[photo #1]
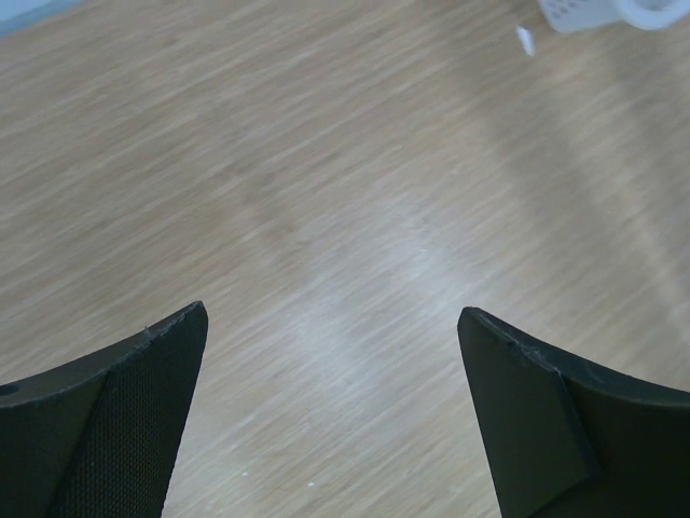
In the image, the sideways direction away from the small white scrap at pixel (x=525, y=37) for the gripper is left.
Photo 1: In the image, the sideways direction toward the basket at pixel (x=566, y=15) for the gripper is right.
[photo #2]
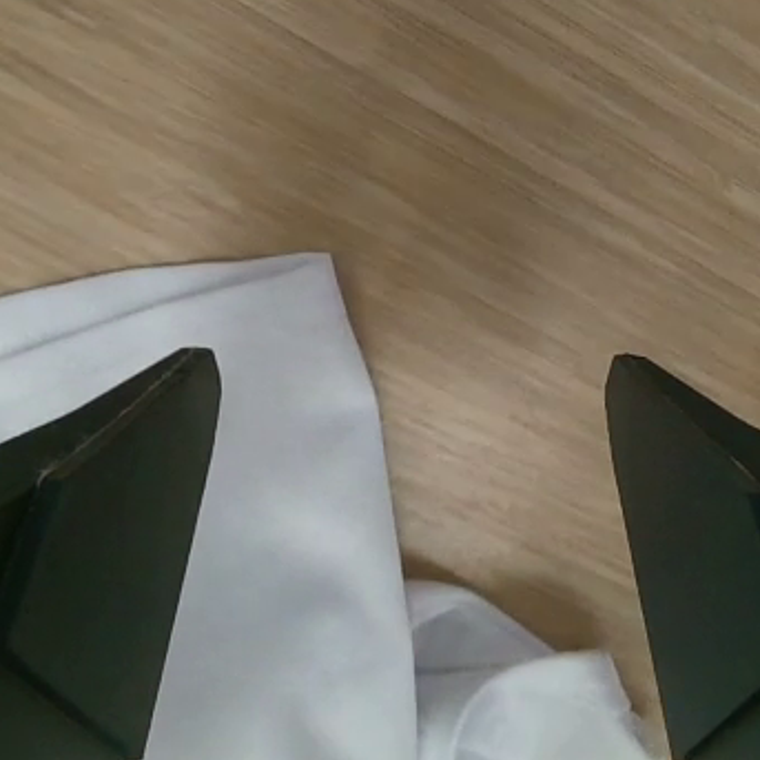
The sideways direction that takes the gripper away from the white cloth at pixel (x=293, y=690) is right.
